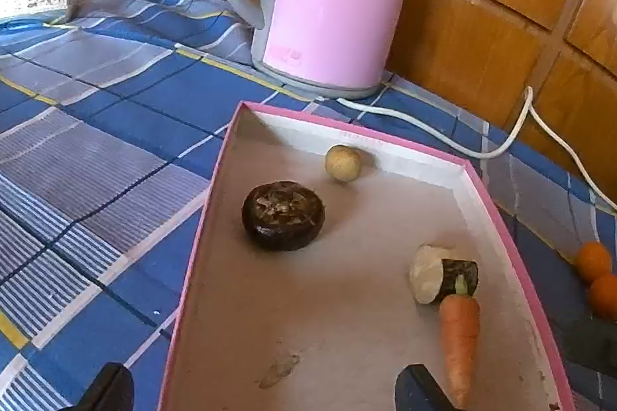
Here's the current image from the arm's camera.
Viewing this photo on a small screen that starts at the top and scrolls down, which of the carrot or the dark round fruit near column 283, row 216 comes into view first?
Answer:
The dark round fruit
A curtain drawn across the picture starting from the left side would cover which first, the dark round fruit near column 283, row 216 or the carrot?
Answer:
The dark round fruit
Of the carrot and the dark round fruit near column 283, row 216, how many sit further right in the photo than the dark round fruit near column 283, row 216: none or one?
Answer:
One
